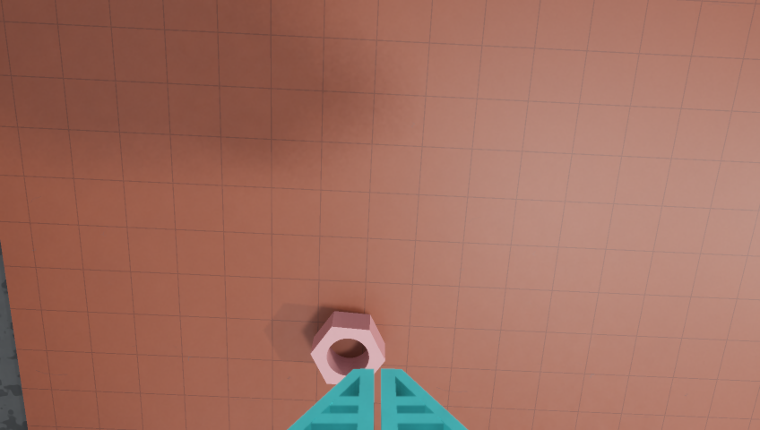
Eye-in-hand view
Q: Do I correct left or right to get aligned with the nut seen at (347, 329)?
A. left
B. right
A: A. left
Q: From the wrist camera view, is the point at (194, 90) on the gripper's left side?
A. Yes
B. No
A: A. Yes
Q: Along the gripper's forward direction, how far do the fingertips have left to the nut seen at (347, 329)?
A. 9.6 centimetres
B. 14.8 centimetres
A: A. 9.6 centimetres
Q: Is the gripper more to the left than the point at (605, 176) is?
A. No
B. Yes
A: B. Yes
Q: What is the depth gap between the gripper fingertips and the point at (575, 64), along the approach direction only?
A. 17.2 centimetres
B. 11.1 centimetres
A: B. 11.1 centimetres
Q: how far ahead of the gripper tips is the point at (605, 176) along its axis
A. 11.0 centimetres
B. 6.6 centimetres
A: A. 11.0 centimetres
